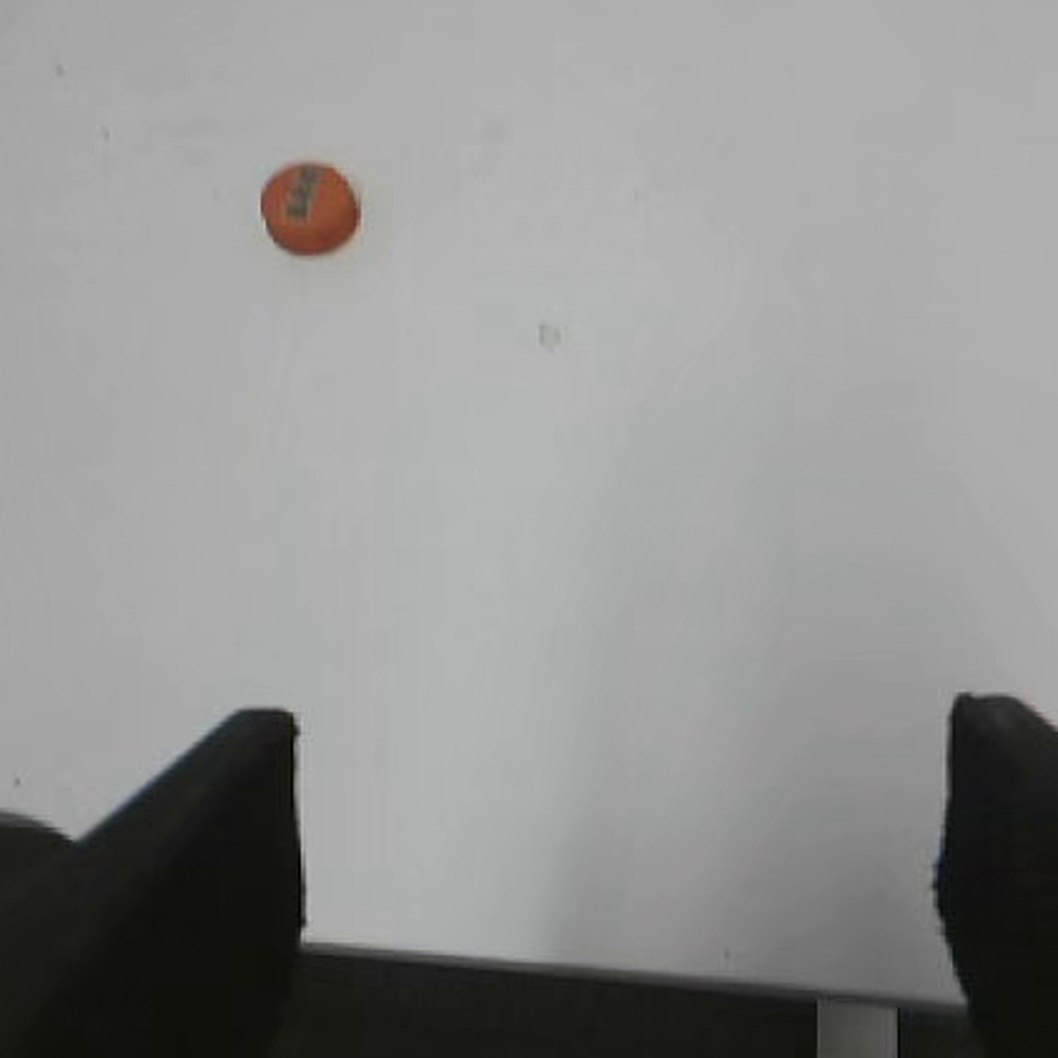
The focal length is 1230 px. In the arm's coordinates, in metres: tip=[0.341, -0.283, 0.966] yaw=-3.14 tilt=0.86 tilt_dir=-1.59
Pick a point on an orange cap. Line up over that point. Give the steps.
Orange cap: at (309, 204)
Where the gripper would land: (598, 994)
Error right in the picture ≈ -0.089 m
Error up in the picture ≈ 0.228 m
Picture right, in the arm's axes = (cos(yaw), sin(yaw)) = (cos(-3.14), sin(-3.14)) = (-1.000, -0.002)
Picture up, in the arm's axes = (-sin(yaw), cos(yaw)) = (0.002, -1.000)
Move = error right × picture right + error up × picture up = -0.089 × (-1.000, -0.002) + 0.228 × (0.002, -1.000) = (0.089, -0.228) m
Goal = tip + move = (0.341, -0.283) + (0.089, -0.228) = (0.430, -0.511) m
Distance to move = √(0.089² + (-0.228)²) = 0.245 m
Lined up already (within 0.02 m)? 0.245 ≥ 0.02, so no
